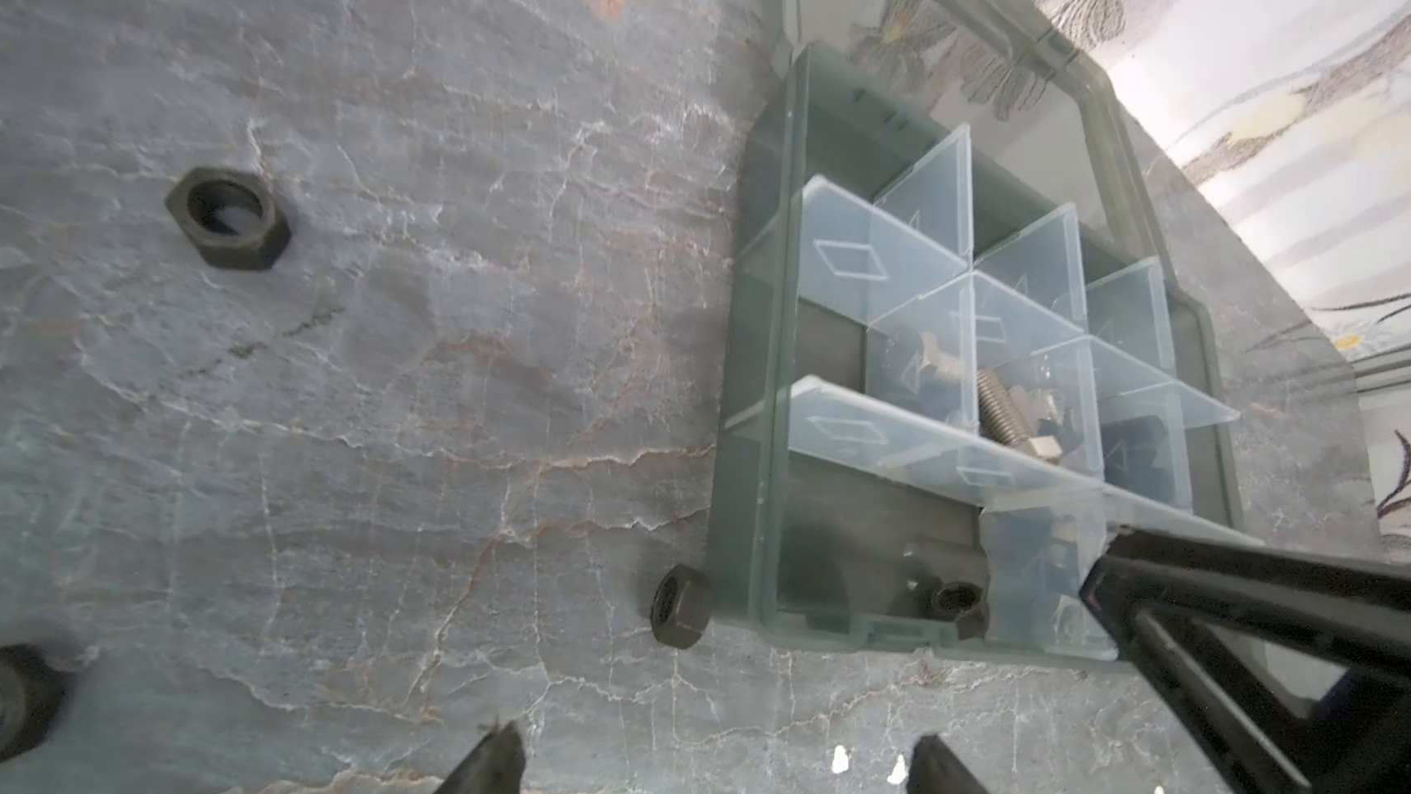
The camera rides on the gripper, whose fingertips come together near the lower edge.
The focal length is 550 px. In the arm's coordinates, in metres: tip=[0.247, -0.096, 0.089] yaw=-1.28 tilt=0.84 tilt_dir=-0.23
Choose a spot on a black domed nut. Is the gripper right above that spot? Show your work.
Black domed nut: at (224, 208)
Going straight down, the gripper lands at: (573, 689)
Offset right in the image ≈ -0.099 m
Offset up in the image ≈ 0.119 m
Image right, in the arm's axes = (cos(yaw), sin(yaw)) = (cos(-1.28), sin(-1.28)) = (0.287, -0.958)
Image up, in the arm's axes = (-sin(yaw), cos(yaw)) = (0.958, 0.287)
Move = offset right × image right + offset up × image up = -0.099 × (0.287, -0.958) + 0.119 × (0.958, 0.287) = (0.086, 0.129) m
Goal = tip + move = (0.247, -0.096) + (0.086, 0.129) = (0.333, 0.033) m
Distance to move = √(0.086² + 0.129²) = 0.155 m
Lined up (within 0.02 m)? 0.155 ≥ 0.02, so no
